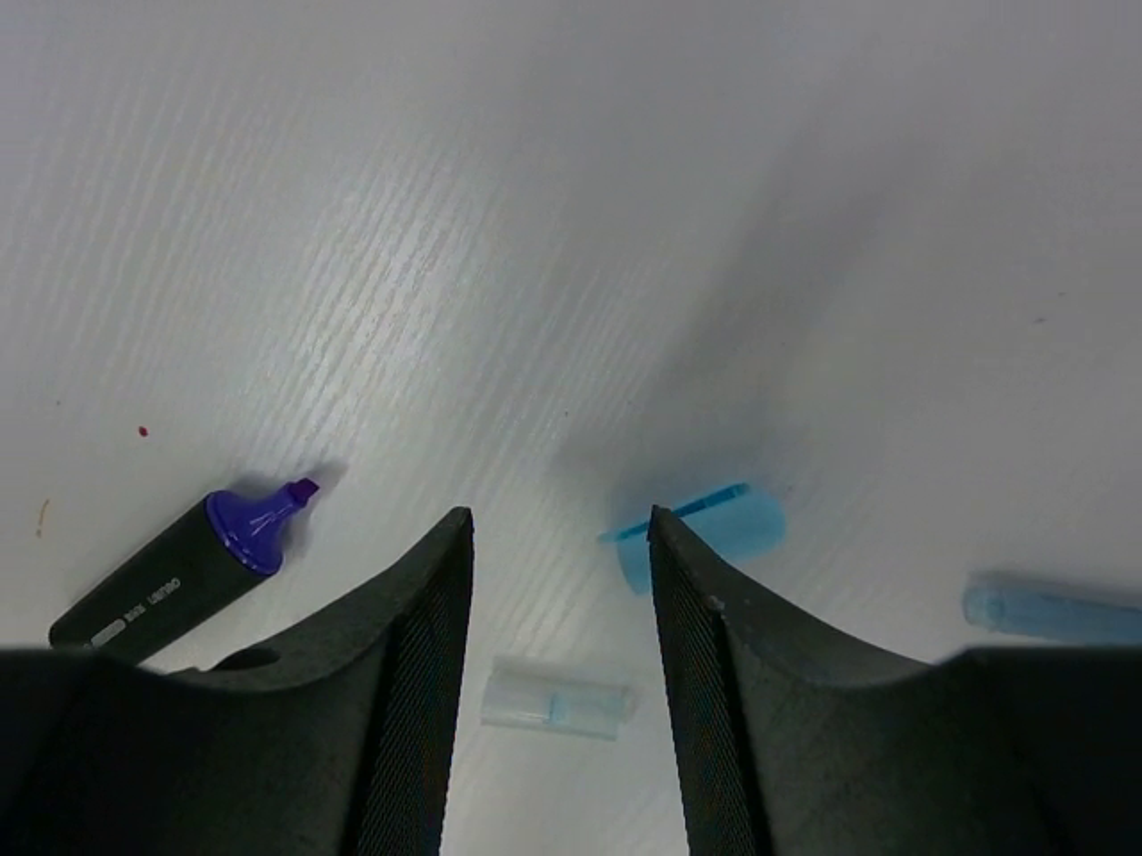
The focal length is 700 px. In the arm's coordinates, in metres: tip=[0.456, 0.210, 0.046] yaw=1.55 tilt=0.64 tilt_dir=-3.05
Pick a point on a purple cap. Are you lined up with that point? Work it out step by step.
Purple cap: pixel (247, 525)
Going straight down, the gripper lands at: (570, 478)
Error right in the picture ~ -0.085 m
Error up in the picture ~ -0.012 m
Picture right, in the arm's axes = (cos(yaw), sin(yaw)) = (cos(1.55), sin(1.55)) = (0.021, 1.000)
Picture up, in the arm's axes = (-sin(yaw), cos(yaw)) = (-1.000, 0.021)
Move = error right * picture right + error up * picture up = -0.085 * (0.021, 1.000) + (-0.012) * (-1.000, 0.021) = (0.010, -0.085) m
Goal = tip + move = (0.456, 0.210) + (0.010, -0.085) = (0.466, 0.125) m
Distance to move = sqrt(0.010**2 + (-0.085)**2) = 0.086 m
Lined up (within 0.02 m)? 0.086 >= 0.02, so no
